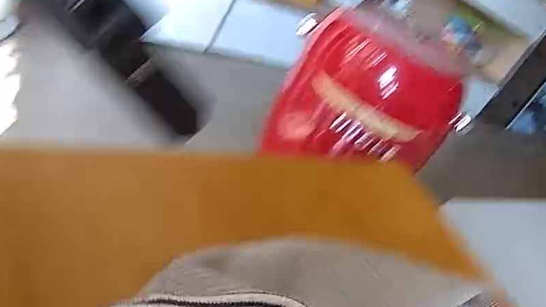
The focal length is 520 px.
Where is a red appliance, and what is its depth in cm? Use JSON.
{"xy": [373, 91], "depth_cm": 68.1}
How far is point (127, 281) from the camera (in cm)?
23.3
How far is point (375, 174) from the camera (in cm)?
44.6
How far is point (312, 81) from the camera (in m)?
0.706
